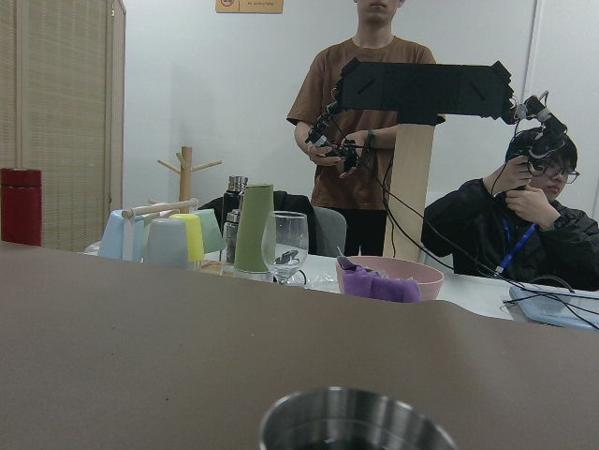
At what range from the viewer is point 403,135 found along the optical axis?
1132 millimetres

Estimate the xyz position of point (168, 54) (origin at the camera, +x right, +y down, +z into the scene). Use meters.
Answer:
(-0.784, -1.032, 2.602)

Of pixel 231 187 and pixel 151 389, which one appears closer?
pixel 151 389

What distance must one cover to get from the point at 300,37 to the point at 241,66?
37.7 centimetres

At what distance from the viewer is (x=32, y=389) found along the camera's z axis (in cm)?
31.4

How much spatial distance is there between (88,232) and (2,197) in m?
1.194

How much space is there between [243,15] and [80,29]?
1.059m

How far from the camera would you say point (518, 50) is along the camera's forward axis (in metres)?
2.248

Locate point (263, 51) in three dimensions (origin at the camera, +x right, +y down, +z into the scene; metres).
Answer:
(-0.210, -1.011, 2.498)

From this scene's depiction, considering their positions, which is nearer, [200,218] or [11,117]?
[200,218]

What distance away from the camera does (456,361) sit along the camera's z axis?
0.418 meters

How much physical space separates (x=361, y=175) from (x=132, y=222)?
3.260ft

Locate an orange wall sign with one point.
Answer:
(248,7)

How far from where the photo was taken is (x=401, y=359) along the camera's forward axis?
1.354 ft

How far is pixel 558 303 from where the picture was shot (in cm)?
89.8

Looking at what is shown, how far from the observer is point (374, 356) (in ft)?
1.354

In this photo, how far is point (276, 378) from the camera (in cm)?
35.8

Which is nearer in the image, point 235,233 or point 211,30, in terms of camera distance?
point 235,233
